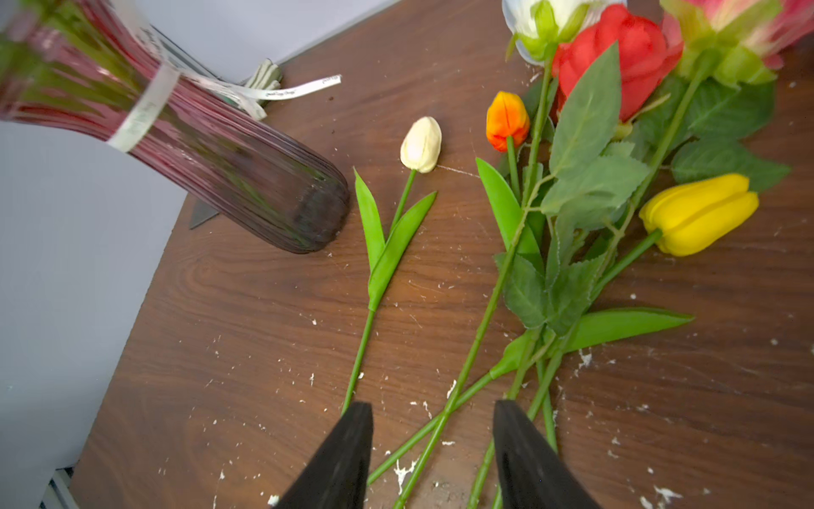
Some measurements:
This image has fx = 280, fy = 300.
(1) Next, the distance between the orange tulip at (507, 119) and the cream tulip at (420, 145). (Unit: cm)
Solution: 8
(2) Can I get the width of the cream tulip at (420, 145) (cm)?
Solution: 3
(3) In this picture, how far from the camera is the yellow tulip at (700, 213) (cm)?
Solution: 14
